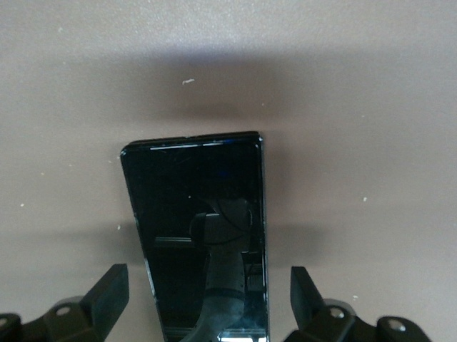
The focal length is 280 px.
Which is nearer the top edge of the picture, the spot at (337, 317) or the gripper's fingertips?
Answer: the gripper's fingertips
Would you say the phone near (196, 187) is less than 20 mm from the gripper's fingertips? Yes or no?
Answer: no
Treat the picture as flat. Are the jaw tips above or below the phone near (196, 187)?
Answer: below
